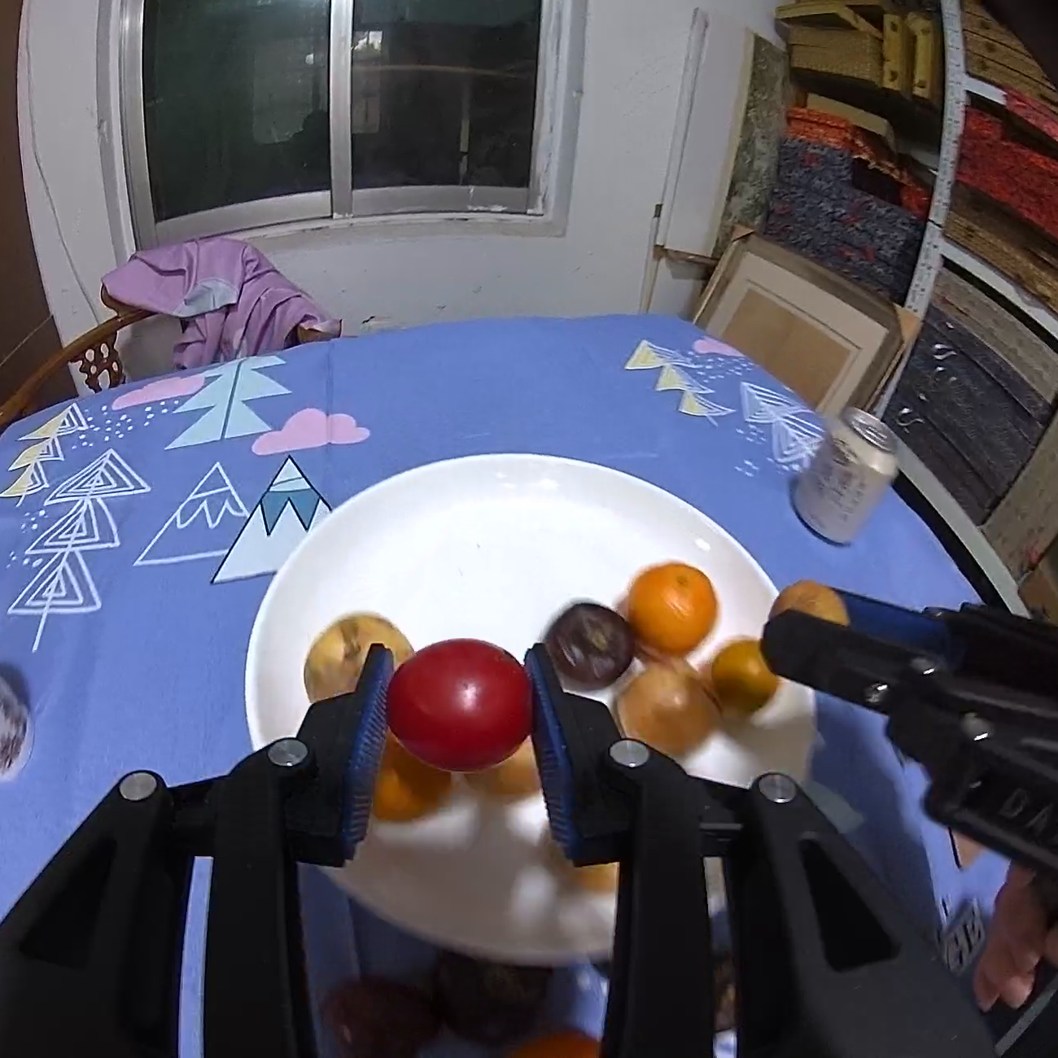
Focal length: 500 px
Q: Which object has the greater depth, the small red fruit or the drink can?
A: The drink can.
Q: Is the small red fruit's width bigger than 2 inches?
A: Nope.
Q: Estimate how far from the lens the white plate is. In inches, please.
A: Around 11 inches.
